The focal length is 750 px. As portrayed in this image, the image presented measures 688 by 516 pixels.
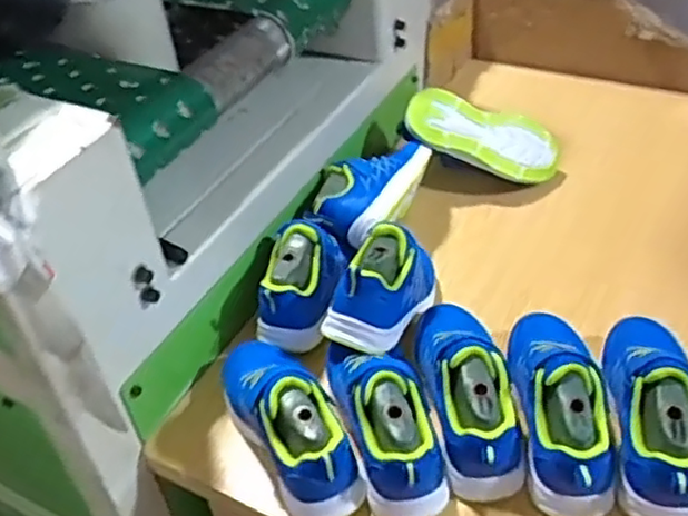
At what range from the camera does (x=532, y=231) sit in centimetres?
91.3

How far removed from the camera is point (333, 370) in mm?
681

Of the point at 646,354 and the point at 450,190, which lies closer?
the point at 646,354

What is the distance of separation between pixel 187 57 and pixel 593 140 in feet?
1.78

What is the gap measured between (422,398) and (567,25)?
2.381 feet

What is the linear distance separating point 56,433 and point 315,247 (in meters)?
0.29

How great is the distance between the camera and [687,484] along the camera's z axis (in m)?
0.55

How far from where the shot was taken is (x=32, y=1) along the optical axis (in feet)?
2.66

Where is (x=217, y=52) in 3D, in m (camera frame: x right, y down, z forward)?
(-0.128, -0.209, 0.759)

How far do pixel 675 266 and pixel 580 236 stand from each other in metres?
0.11

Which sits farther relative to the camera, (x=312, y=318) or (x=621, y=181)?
(x=621, y=181)

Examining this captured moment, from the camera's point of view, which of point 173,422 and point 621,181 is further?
point 621,181

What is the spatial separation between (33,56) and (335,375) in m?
0.46

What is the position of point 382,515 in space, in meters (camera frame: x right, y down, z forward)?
(0.031, 0.211, 0.626)

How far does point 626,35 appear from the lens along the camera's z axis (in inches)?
42.57

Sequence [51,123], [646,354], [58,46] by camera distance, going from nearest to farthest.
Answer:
[51,123]
[646,354]
[58,46]

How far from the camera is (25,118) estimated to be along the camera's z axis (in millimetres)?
585

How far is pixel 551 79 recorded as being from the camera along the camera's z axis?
114.3 centimetres

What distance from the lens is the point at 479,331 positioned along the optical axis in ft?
2.37

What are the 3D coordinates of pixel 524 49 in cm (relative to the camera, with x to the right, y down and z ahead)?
(27.8, -32.1, 115.6)

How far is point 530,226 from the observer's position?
91.7cm

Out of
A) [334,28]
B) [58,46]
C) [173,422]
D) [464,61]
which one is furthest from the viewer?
[464,61]

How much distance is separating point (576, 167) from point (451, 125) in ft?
0.59
